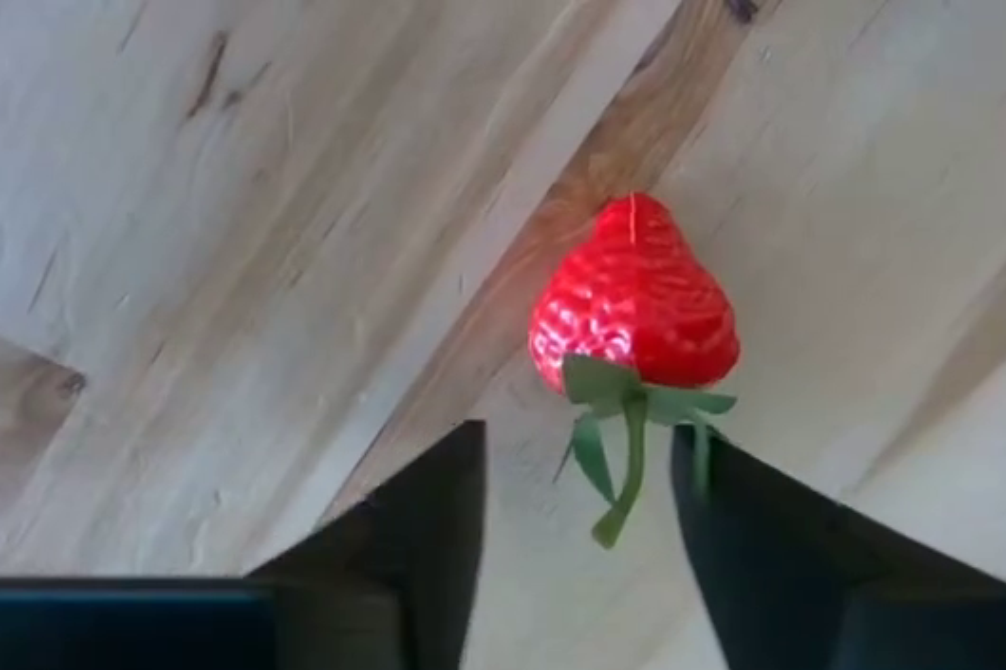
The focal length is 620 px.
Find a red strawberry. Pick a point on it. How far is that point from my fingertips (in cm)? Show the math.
Where the fingertips would meet: pixel (577, 454), depth ≈ 11.0 cm
Red strawberry: pixel (633, 312), depth ≈ 8.5 cm
Ahead = object depth − fingertip depth = 8.5 − 11.0 = -2.5 cm
Right of the fingertips ≈ 0.5 cm
Down from the fingertips ≈ -2.4 cm
Distance = √(ahead² + right² + down²) = √((-2.5)² + 0.5² + (-2.4)²) = 3.5 cm
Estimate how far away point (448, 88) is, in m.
0.093
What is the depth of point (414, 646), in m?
0.062
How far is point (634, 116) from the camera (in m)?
0.101
